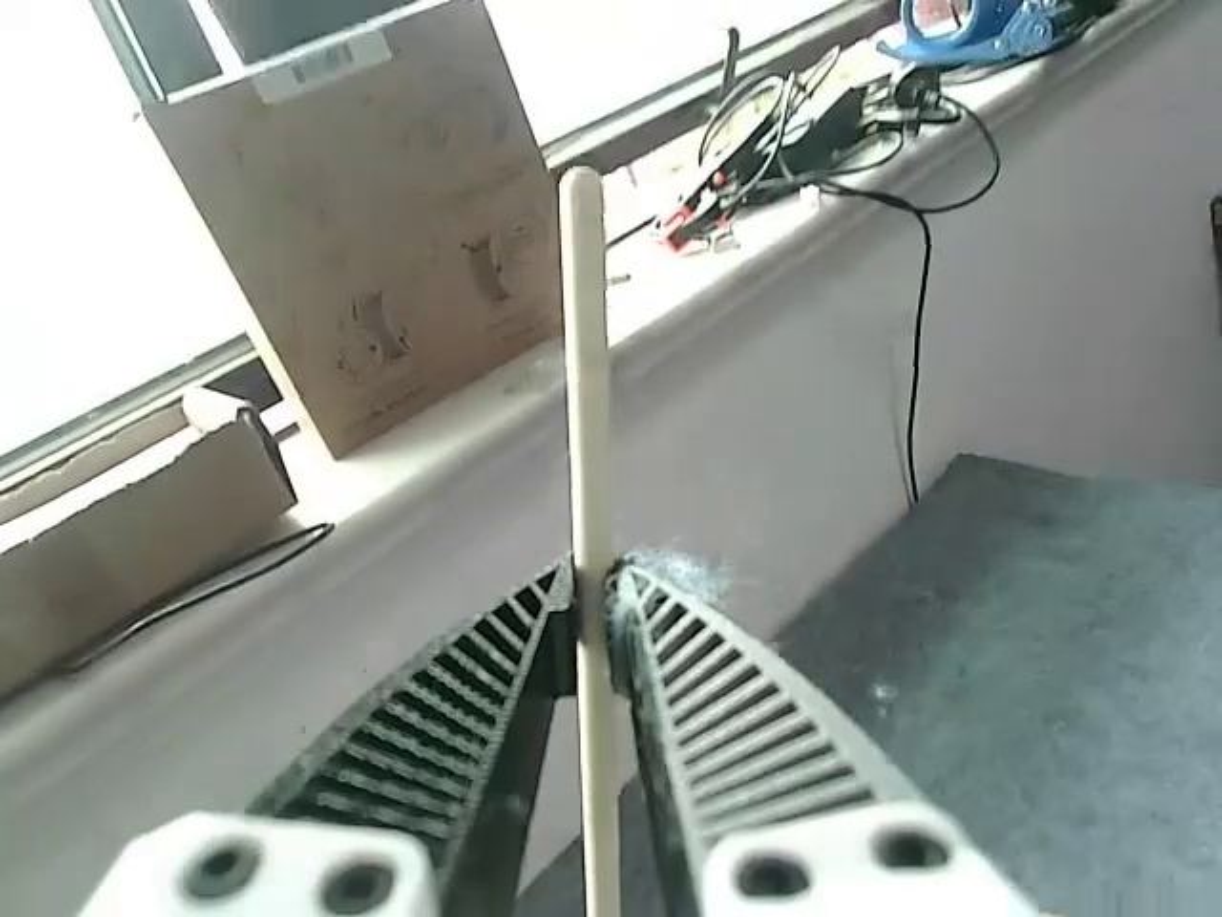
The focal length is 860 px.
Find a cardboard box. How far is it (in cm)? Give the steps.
Position in the image: (361, 213)
Endpoints: (323, 78), (442, 397)
Size in pixels = √((442 - 323)² + (397 - 78)²) = 340 px
Real size ≈ 17.2 cm
Depth = focal length · real size / size in pixels = 860 · 17.2 / 340 = 43.5 cm
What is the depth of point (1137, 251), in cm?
94.5
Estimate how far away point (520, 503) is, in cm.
49.1
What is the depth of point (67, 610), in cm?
35.9
